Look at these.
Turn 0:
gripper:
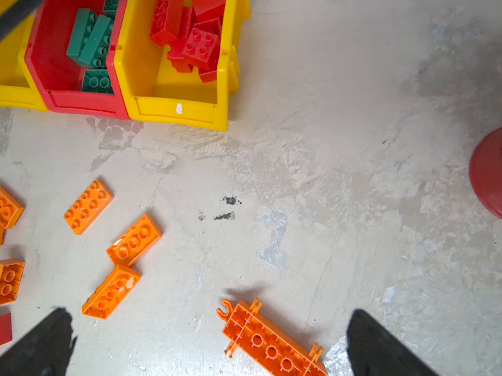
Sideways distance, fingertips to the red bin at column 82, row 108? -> 0.154 m to the left
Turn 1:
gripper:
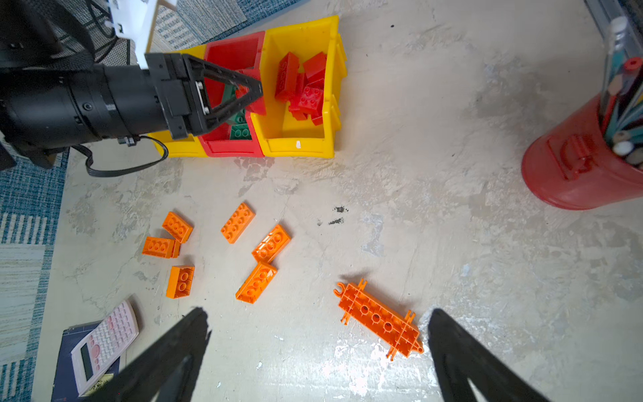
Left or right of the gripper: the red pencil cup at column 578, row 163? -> right
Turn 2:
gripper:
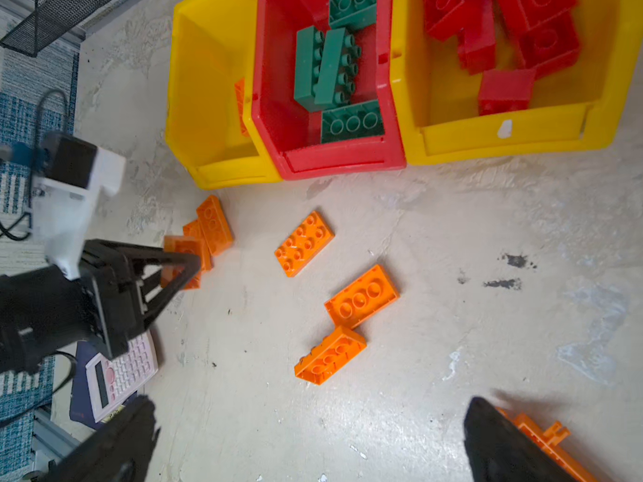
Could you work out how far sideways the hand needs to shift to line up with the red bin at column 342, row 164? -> 0.031 m to the right
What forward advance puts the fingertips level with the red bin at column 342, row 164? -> 0.210 m
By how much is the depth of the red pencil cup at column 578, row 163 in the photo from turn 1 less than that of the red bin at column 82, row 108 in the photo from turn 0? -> 0.157 m
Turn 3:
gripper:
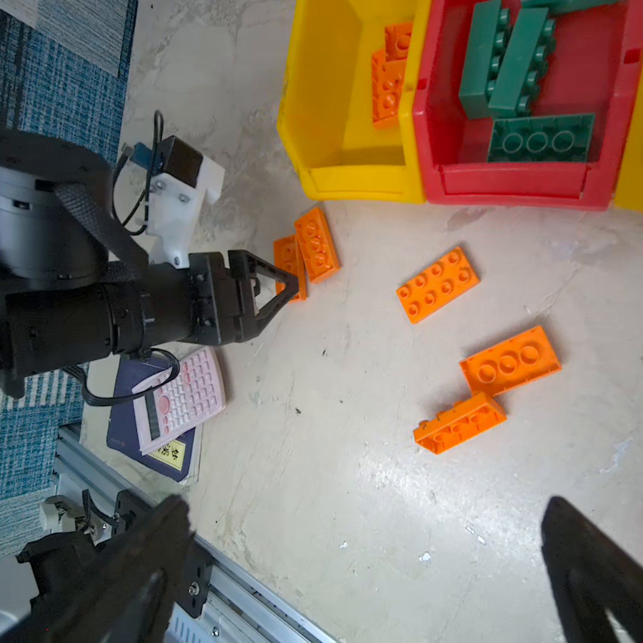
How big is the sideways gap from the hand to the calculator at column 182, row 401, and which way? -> 0.211 m to the left
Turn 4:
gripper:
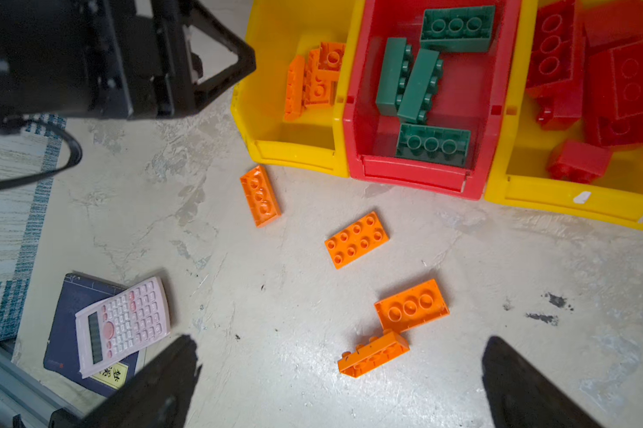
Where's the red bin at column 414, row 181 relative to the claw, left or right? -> right
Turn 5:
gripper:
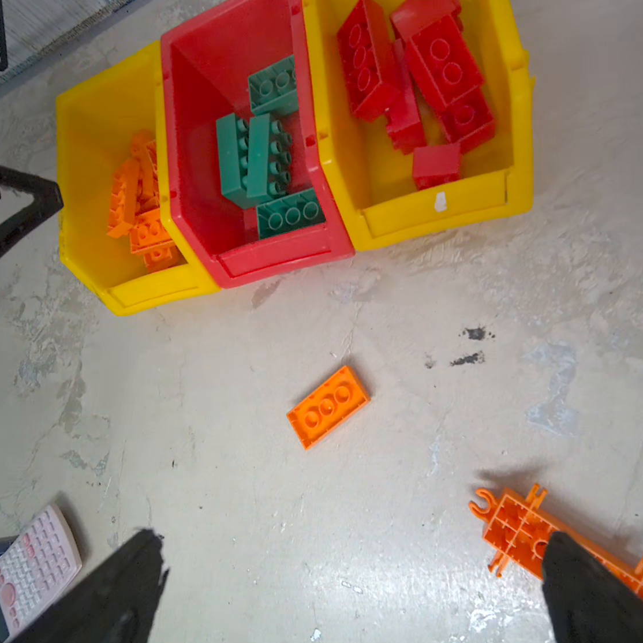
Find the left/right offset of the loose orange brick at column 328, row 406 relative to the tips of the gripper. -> 0.015 m to the left
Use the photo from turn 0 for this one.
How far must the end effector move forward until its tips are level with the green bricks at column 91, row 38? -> 0.336 m
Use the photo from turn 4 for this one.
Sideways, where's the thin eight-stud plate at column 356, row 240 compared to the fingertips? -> 0.020 m to the right
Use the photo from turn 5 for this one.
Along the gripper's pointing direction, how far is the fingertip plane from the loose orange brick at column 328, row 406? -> 0.192 m
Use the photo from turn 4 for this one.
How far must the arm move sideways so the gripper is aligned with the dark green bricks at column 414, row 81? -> 0.074 m to the right
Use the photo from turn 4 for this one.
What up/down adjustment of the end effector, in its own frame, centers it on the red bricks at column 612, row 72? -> 0.066 m up
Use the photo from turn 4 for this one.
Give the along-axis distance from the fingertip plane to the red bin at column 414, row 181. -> 0.182 m
